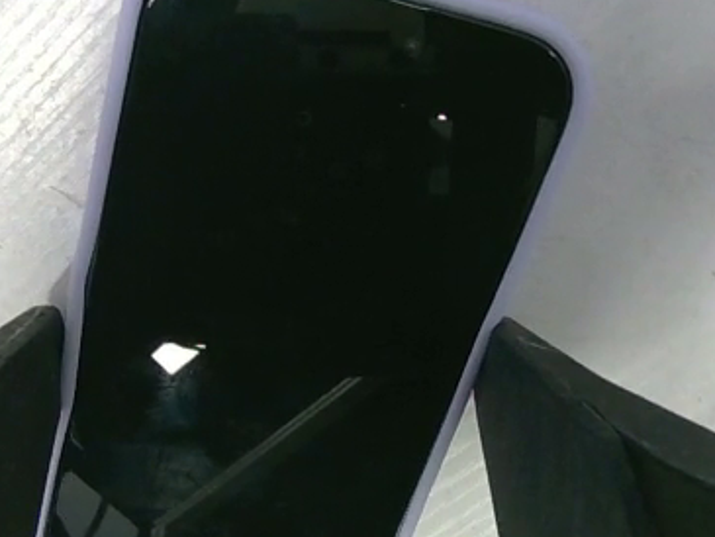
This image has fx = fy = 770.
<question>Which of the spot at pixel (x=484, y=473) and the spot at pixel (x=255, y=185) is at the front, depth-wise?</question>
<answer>spot at pixel (x=255, y=185)</answer>
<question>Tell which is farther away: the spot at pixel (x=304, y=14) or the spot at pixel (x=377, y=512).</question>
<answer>spot at pixel (x=377, y=512)</answer>
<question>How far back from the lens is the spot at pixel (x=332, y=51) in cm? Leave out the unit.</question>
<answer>11.9</answer>
